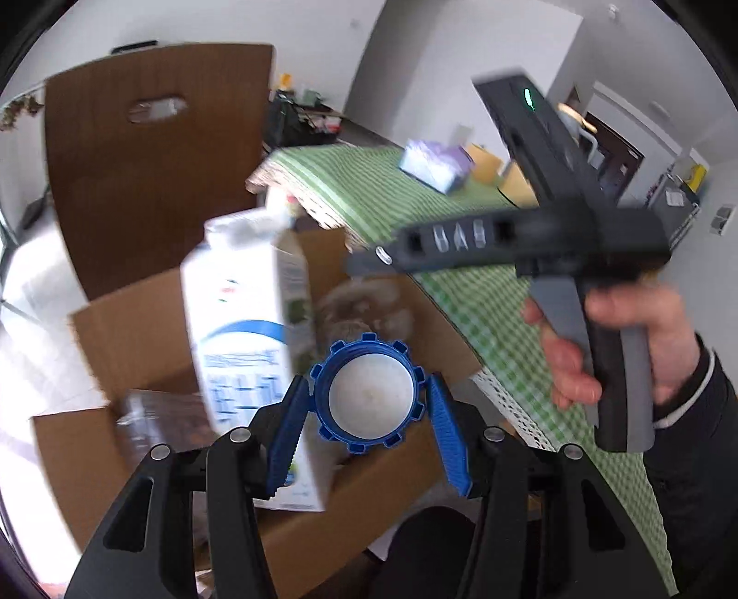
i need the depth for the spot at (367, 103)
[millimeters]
3226 mm, roughly.
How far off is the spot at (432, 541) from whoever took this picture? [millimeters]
That's 311 mm.
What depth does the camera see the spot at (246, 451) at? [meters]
0.07 m, roughly.
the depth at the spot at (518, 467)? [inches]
I'd estimate 2 in.
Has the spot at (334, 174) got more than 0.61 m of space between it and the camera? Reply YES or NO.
NO.
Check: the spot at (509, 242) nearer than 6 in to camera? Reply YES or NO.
YES.
